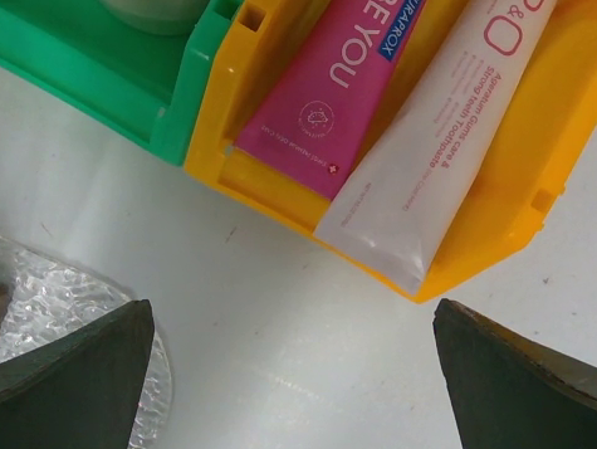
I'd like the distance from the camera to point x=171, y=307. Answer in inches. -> 9.6 in.
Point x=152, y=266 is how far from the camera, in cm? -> 24.2 cm.
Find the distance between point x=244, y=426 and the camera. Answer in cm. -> 25.1 cm.
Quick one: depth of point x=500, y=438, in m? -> 0.101 m.
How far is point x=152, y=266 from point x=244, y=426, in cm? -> 9.6 cm.
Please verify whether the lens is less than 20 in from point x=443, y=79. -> Yes.
